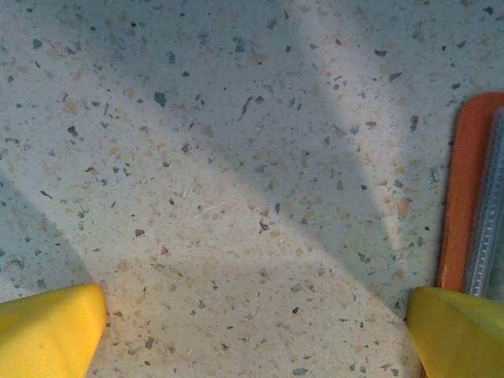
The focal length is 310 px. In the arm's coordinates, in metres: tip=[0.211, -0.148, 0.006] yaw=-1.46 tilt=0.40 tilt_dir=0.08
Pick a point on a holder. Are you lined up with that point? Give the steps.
Holder: pixel (464, 197)
Going straight down, the gripper lands at: (256, 301)
Error right in the image ≈ 0.060 m
Error up in the image ≈ 0.033 m
Image right, in the arm's axes = (cos(yaw), sin(yaw)) = (cos(-1.46), sin(-1.46)) = (0.111, -0.994)
Image up, in the arm's axes = (-sin(yaw), cos(yaw)) = (0.994, 0.111)
Move = error right × image right + error up × image up = 0.060 × (0.111, -0.994) + 0.033 × (0.994, 0.111) = (0.039, -0.056) m
Target = tip + move = (0.211, -0.148) + (0.039, -0.056) = (0.250, -0.204) m
Distance to move = √(0.039² + (-0.056)²) = 0.068 m
Lined up (within 0.02 m)? 0.068 ≥ 0.02, so no
